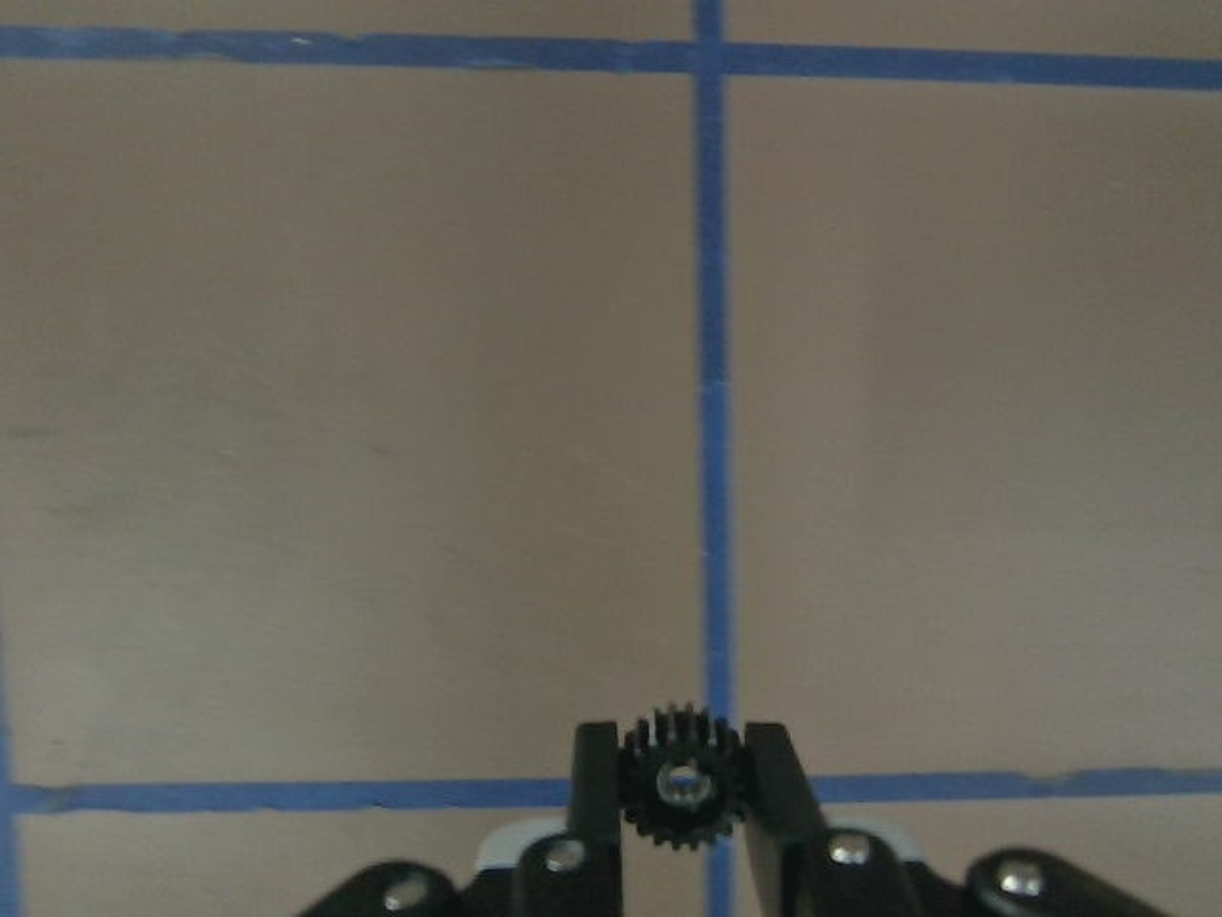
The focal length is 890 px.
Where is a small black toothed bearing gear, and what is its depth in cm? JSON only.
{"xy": [680, 759], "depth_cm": 14.0}
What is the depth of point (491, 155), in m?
0.28
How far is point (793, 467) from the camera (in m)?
0.30
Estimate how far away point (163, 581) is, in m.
0.29
